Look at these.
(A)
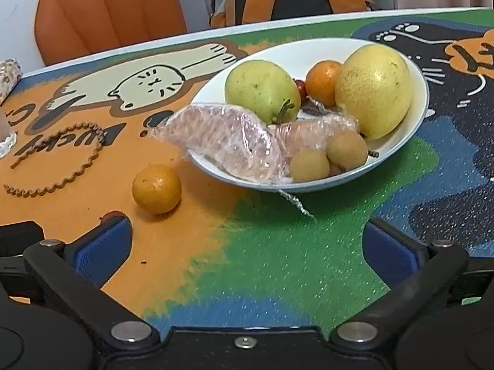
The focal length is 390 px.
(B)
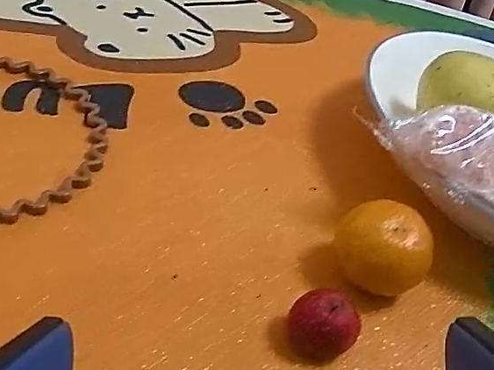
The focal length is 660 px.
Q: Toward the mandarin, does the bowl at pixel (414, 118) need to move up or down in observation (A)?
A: down
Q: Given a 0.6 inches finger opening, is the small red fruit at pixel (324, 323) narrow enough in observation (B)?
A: no
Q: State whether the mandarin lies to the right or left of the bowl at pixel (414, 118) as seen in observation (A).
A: left
